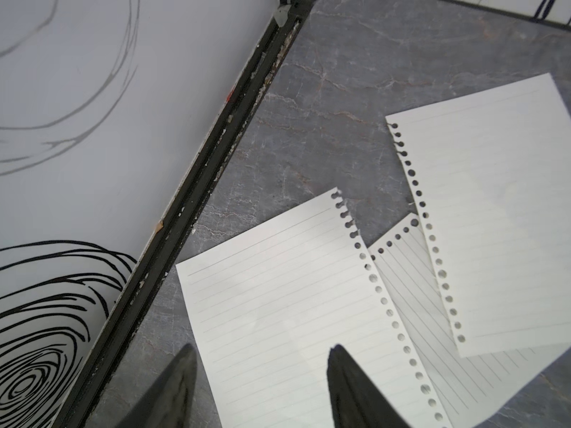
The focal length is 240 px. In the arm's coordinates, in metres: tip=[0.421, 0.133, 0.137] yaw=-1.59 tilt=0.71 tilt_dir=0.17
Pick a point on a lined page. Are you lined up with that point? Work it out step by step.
Lined page: at (285, 293)
Spot straight below the gripper: (286, 307)
Error right in the picture ~ 0.000 m
Error up in the picture ~ 0.012 m
Picture right, in the arm's axes = (cos(yaw), sin(yaw)) = (cos(-1.59), sin(-1.59)) = (-0.019, -1.000)
Picture up, in the arm's axes = (-sin(yaw), cos(yaw)) = (1.000, -0.019)
Move = error right * picture right + error up * picture up = 0.000 * (-0.019, -1.000) + 0.012 * (1.000, -0.019) = (0.012, 0.000) m
Target = tip + move = (0.421, 0.133) + (0.012, 0.000) = (0.433, 0.133) m
Length of the move = sqrt(0.012**2 + 0.000**2) = 0.012 m
Lined up (within 0.02 m)? 0.012 < 0.02, so yes
